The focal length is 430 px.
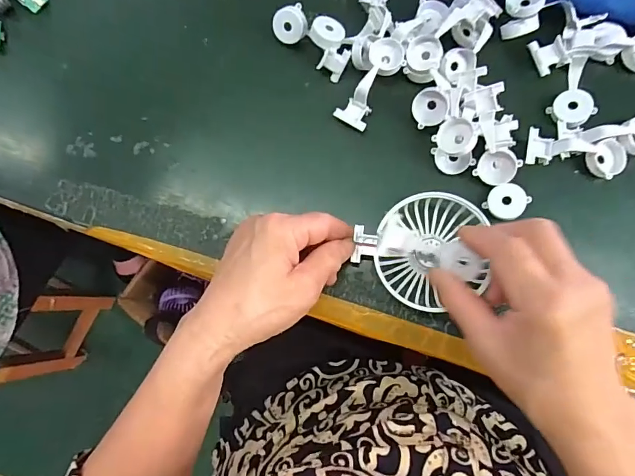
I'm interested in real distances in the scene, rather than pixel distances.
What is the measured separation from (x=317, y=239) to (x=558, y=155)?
20.2cm

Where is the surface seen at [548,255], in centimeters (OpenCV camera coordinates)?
(13.4, 1.0, 24.9)

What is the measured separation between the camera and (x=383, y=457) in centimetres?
28.2

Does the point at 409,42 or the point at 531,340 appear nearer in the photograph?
the point at 531,340

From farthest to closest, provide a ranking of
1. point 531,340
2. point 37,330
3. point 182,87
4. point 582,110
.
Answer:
point 37,330
point 182,87
point 582,110
point 531,340

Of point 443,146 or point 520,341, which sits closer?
point 520,341

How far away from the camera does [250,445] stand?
402 millimetres

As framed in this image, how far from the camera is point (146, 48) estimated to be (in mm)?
395

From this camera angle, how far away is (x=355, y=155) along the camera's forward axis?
364 mm

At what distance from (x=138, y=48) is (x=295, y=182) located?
0.644ft

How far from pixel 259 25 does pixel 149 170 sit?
6.46 inches

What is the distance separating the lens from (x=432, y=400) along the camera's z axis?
38.9cm

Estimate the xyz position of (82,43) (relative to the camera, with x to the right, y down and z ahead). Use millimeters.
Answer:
(-220, -183, 402)

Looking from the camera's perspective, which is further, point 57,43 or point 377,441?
point 57,43

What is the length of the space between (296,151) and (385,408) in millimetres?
228

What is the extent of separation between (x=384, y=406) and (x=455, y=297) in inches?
5.06

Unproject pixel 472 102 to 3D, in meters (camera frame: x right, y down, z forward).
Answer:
(0.121, -0.106, 0.336)

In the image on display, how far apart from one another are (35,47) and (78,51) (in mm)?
52

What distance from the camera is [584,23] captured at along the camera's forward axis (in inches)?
13.25

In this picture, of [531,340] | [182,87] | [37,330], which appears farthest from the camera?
[37,330]

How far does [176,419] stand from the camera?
0.273 meters

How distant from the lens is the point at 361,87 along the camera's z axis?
34.6 cm

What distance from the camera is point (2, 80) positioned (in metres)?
0.417
